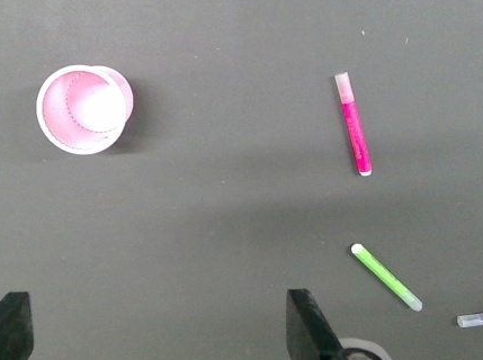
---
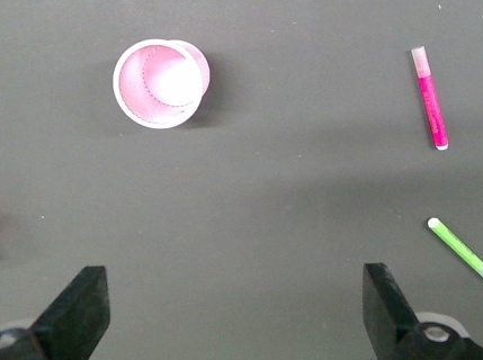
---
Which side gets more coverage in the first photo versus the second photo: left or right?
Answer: right
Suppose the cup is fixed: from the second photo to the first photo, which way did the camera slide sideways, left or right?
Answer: right
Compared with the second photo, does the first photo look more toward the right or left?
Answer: right
